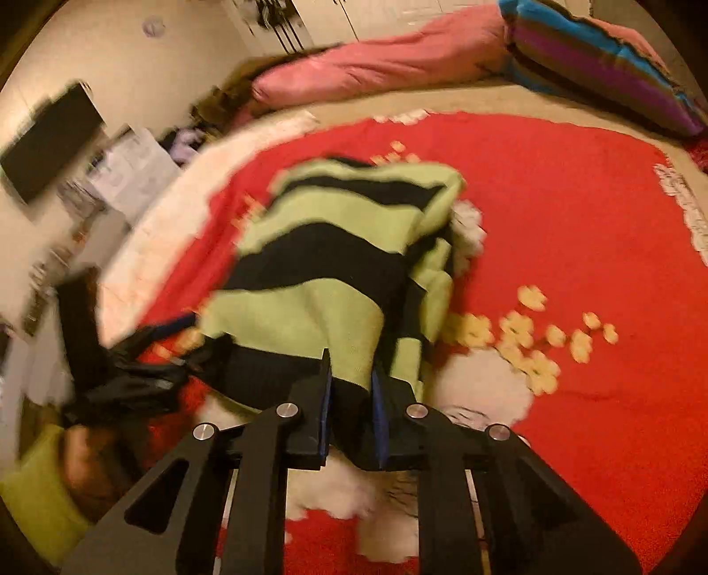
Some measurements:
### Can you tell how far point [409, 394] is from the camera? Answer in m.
Approximately 0.091 m.

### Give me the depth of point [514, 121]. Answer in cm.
Its depth is about 31.4 cm.

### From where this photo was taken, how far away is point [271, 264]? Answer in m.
I'd estimate 0.185 m.

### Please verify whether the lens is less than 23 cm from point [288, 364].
Yes.

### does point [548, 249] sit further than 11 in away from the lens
No.

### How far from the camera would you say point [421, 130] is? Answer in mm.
It's roughly 362 mm from the lens.

